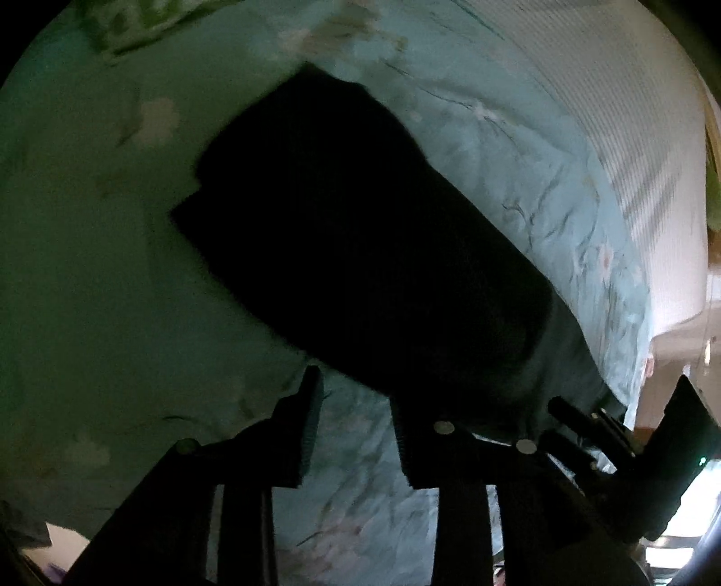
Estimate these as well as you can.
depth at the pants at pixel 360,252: 13.8 cm
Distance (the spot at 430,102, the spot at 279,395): 25.5 cm
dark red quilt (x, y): not in the image
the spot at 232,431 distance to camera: 11.9 cm
